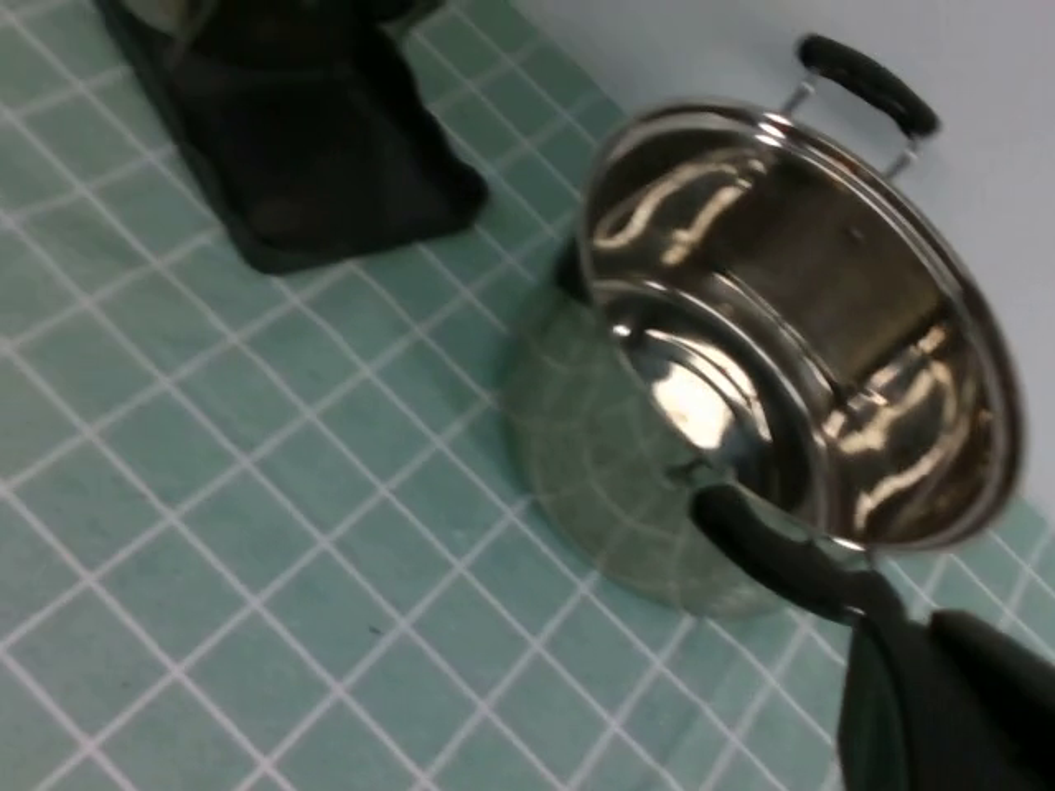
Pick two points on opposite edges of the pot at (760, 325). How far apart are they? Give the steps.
True size ≈ 24.3 cm
Edges: (509, 416), (958, 264)
Size in the image = √((958 − 509)² + (416 − 264)²) = 474 px
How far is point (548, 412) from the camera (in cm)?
44.9
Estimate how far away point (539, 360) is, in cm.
45.1
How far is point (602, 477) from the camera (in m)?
0.43
